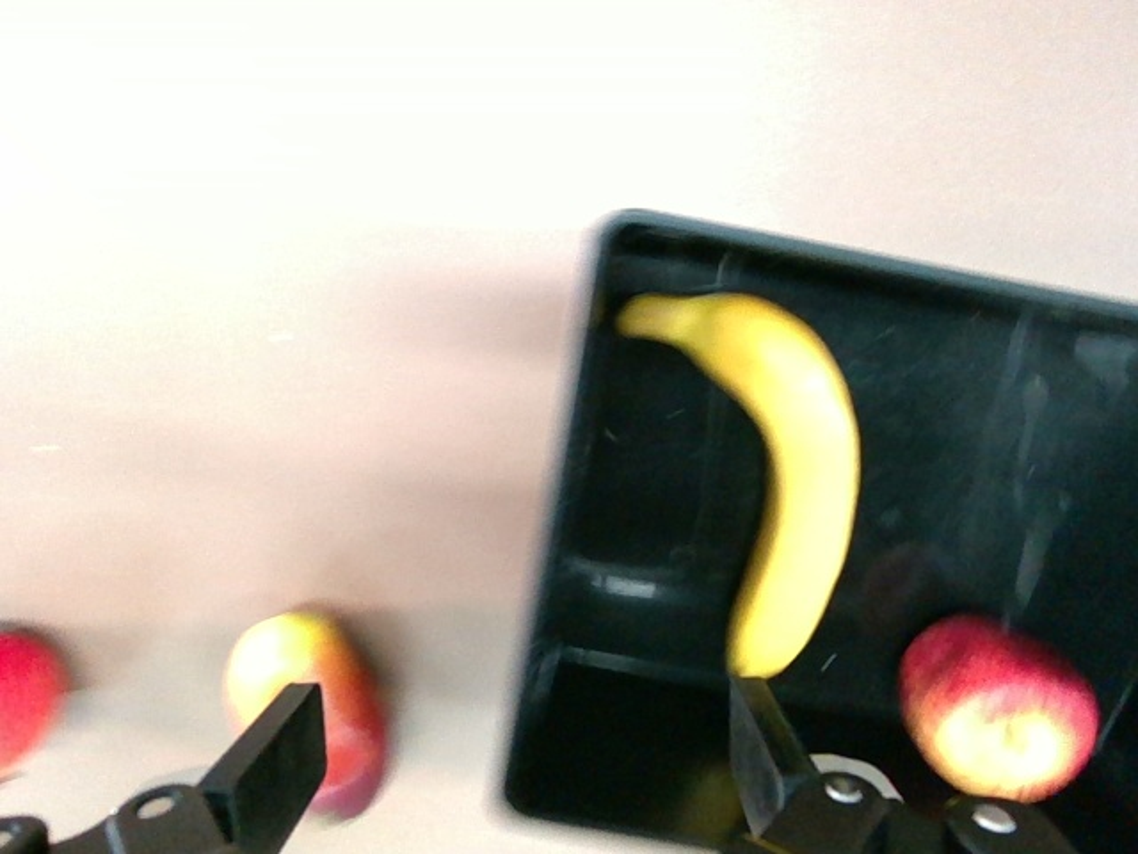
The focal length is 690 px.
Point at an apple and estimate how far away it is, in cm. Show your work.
Pixel: (998, 705)
Edge pixels: (958, 788), (1029, 637)
Apparent size = sqrt((1029 - 958)^2 + (788 - 637)^2) = 167 px
Real size ≈ 7.6 cm
Distance from the camera = focal length * real size / apparent size = 690 * 7.6 / 167 = 31.4 cm
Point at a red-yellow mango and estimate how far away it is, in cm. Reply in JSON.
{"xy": [356, 733], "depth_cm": 35.5}
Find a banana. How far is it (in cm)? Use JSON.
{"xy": [804, 479], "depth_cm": 27.5}
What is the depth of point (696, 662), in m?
0.37
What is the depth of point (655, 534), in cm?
34.2
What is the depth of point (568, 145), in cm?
28.2
